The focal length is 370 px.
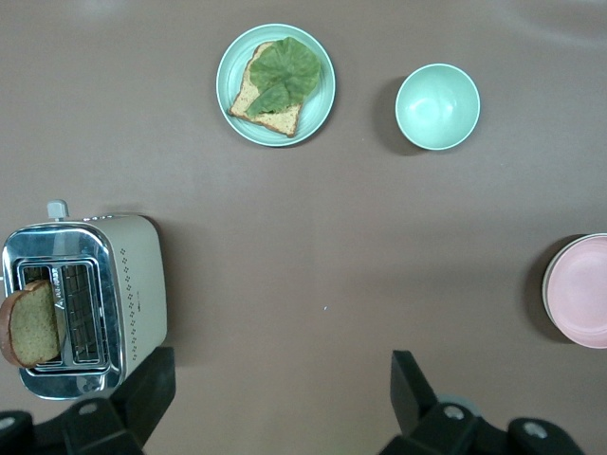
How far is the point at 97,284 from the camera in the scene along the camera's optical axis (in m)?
0.494

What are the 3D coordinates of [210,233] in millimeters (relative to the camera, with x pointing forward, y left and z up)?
(664, 174, -4)

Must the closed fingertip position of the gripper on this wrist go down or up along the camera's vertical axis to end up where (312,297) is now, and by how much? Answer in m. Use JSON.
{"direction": "down", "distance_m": 0.058}

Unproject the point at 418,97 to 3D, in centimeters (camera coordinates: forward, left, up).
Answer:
(61.7, -18.9, 22.7)

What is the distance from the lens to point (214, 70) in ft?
2.079

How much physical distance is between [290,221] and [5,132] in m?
0.531

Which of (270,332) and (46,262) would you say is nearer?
(46,262)

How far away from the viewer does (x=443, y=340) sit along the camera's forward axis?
67.9cm

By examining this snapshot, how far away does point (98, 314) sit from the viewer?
50.0cm

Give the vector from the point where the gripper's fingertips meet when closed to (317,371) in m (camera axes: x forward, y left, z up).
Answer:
(0.524, -0.031, -0.200)

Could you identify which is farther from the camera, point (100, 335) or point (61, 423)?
point (100, 335)

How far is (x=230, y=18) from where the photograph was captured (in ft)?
2.048

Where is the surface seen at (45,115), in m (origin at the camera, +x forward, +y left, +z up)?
(0.644, 0.462, 0.206)

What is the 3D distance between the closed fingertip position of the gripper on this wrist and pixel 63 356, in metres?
0.493

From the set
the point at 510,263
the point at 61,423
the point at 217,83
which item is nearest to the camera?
the point at 61,423

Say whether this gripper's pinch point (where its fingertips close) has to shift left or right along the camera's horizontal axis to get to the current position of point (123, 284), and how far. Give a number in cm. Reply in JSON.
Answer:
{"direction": "left", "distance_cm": 24.7}

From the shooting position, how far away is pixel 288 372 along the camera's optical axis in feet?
2.261

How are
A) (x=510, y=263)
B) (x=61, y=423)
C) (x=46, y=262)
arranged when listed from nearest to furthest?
(x=61, y=423), (x=46, y=262), (x=510, y=263)

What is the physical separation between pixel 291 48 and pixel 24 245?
49.2 centimetres

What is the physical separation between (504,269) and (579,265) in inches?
4.86

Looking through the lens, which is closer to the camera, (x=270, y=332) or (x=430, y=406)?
(x=430, y=406)

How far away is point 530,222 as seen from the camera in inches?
25.71

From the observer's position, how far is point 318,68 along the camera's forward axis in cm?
60.6

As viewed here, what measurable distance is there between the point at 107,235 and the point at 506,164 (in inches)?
25.77

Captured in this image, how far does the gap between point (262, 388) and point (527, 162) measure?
63.4 centimetres

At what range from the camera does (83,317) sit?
523 mm

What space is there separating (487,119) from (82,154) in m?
0.716
